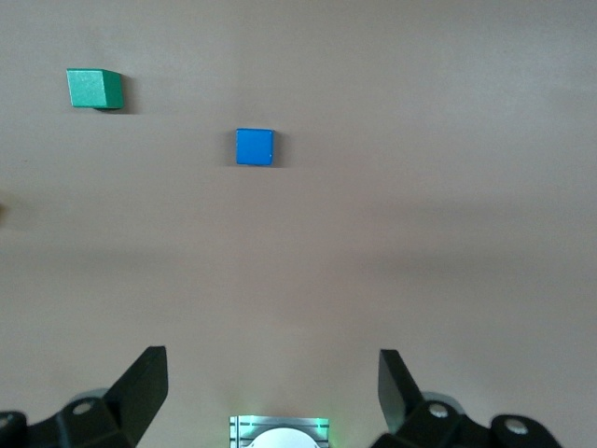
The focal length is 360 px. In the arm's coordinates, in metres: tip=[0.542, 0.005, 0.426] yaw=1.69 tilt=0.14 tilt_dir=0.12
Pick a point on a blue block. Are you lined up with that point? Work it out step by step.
Blue block: at (254, 142)
Spot straight below the gripper: (291, 194)
Error right in the picture ≈ -0.051 m
Error up in the picture ≈ 0.083 m
Picture right, in the arm's axes = (cos(yaw), sin(yaw)) = (cos(1.69), sin(1.69)) = (-0.119, 0.993)
Picture up, in the arm's axes = (-sin(yaw), cos(yaw)) = (-0.993, -0.119)
Move = error right × picture right + error up × picture up = -0.051 × (-0.119, 0.993) + 0.083 × (-0.993, -0.119) = (-0.076, -0.061) m
New position = tip + move = (0.542, 0.005) + (-0.076, -0.061) = (0.466, -0.056) m
Length of the move = √((-0.076)² + (-0.061)²) = 0.097 m
Lined up (within 0.02 m)? 0.097 ≥ 0.02, so no
